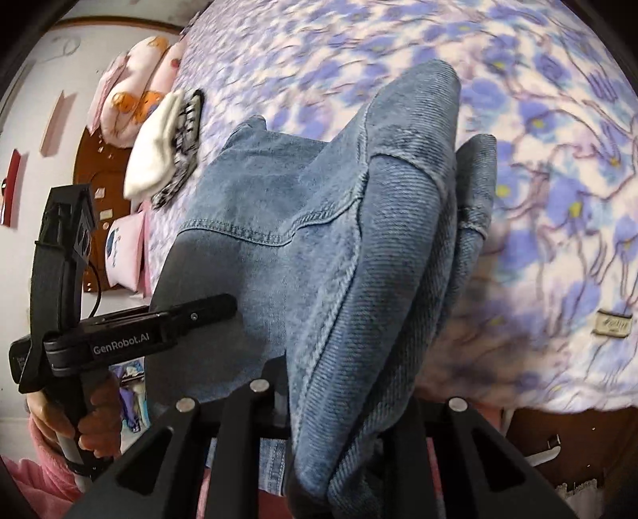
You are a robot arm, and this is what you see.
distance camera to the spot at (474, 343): 0.202 m.
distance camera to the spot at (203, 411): 0.064 m.
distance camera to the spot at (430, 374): 0.234 m.
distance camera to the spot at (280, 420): 0.065 m.
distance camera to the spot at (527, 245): 0.160 m.
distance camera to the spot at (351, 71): 0.249 m.
